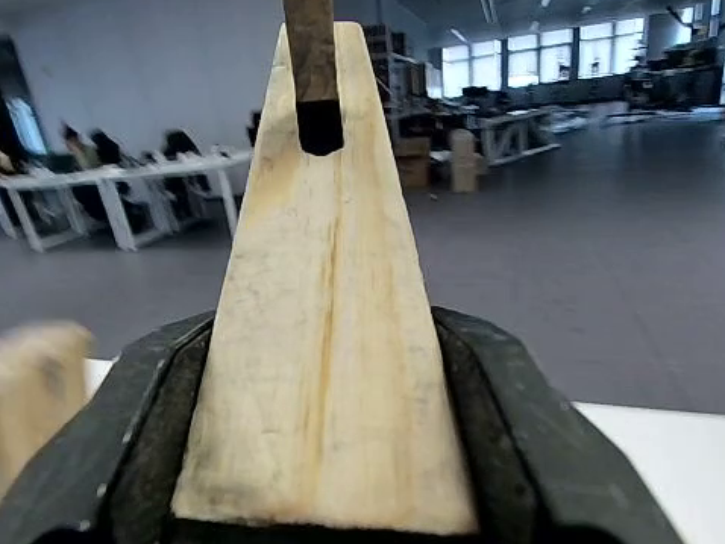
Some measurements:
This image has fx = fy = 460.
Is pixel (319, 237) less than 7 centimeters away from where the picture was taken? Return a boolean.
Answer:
false
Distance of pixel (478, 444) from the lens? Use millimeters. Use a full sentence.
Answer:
Pixel (478, 444) has a depth from the camera of 65 millimeters.
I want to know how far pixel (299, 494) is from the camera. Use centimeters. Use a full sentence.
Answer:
Pixel (299, 494) sits 6 centimeters from the camera.
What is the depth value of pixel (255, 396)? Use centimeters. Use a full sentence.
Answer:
The distance from the camera to pixel (255, 396) is 7 centimeters.
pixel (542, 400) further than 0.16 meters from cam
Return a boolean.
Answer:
false
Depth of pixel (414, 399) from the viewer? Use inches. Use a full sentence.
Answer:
The distance from the camera to pixel (414, 399) is 3 inches.
